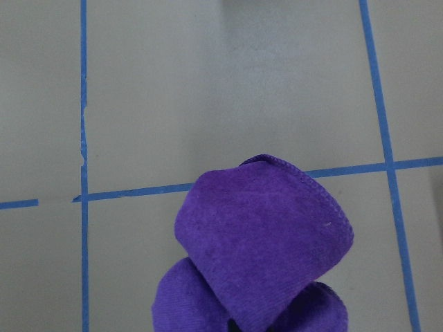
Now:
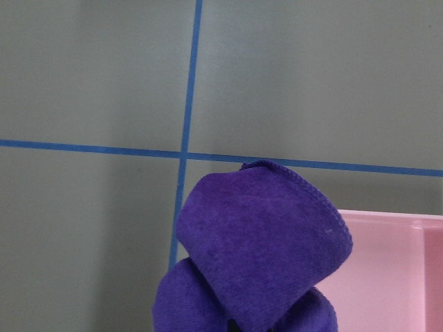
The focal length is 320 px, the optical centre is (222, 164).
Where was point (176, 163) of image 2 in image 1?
[384, 177]
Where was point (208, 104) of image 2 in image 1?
[405, 99]
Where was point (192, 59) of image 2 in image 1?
[371, 50]
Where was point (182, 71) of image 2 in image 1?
[362, 67]
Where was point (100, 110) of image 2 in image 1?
[277, 132]
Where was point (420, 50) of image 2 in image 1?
out of view
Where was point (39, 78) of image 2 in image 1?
[200, 110]
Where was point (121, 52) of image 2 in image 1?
[284, 62]
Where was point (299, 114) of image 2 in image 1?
out of view
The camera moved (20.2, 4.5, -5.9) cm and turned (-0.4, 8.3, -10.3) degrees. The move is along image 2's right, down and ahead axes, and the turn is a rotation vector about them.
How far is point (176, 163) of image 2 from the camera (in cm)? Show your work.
Match in image 1: (384, 177)
Lens distortion: small
Corrected for the turn = (384, 177) rotated by (0.4, -8.3, 10.3) degrees = (325, 197)
Parallax in x = 325 - 176 = 149 px
Pixels from centre = 325 - 222 = 103 px
Depth = (focal length * move right - pixels from centre * move ahead) / parallax = (320 * 20.2 - 103 * (-5.9)) / 149 = (6464 - (-607.7)) / 149 = 7071.7 / 149 = 47.5 cm
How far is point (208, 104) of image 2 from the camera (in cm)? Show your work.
Match in image 1: (405, 99)
Lens distortion: small
Corrected for the turn = (405, 99) rotated by (0.4, -8.3, 10.3) degrees = (356, 129)
Parallax in x = 356 - 208 = 148 px
Pixels from centre = 356 - 222 = 134 px
Depth = (focal length * move right - pixels from centre * move ahead) / parallax = (320 * 20.2 - 134 * (-5.9)) / 148 = (6464 - (-790.6)) / 148 = 7254.6 / 148 = 49.0 cm
